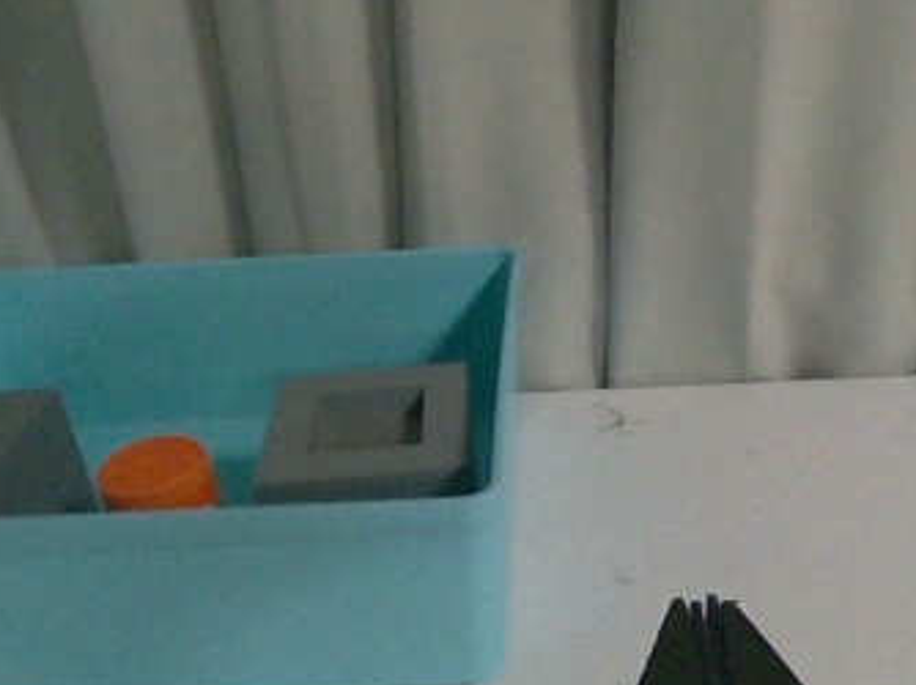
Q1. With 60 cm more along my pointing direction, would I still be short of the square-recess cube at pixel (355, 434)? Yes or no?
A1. No

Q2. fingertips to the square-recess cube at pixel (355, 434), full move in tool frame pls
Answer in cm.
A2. Left by 10.7 cm / down by 19.7 cm / forward by 33.7 cm

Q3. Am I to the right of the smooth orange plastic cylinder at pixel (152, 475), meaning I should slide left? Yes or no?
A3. Yes

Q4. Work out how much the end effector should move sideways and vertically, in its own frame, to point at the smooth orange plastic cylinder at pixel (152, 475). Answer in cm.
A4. Left by 19.0 cm / down by 20.1 cm

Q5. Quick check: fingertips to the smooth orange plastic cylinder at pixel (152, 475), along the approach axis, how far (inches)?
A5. 12.2 in

